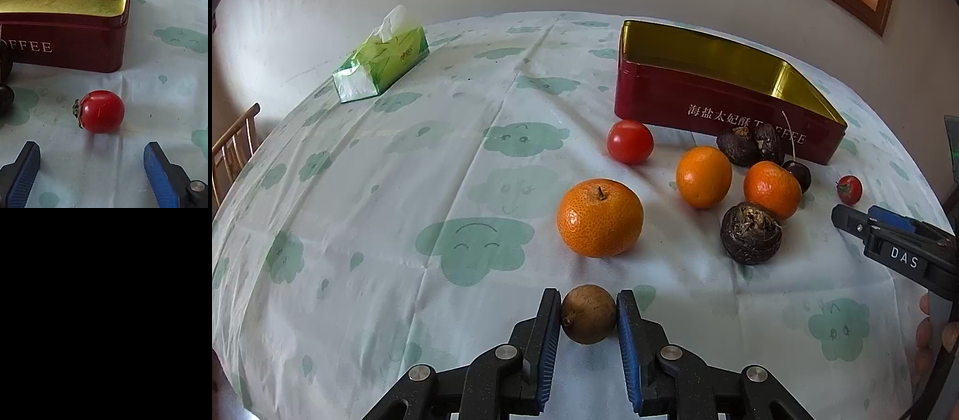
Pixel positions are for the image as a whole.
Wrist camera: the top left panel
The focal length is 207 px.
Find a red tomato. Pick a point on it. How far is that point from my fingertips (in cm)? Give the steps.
Where the fingertips would meet: pixel (93, 149), depth ≈ 12.9 cm
Red tomato: pixel (100, 111), depth ≈ 11.9 cm
Forward = object depth − fingertip depth = 11.9 − 12.9 = -1.0 cm
Right of the fingertips ≈ 0.4 cm
Down from the fingertips ≈ -2.5 cm
Distance = √(forward² + right² + down²) = √((-1.0)² + 0.4² + (-2.5)²) = 2.7 cm
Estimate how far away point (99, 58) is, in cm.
15.7
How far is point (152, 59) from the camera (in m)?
0.178
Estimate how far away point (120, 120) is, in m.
0.124
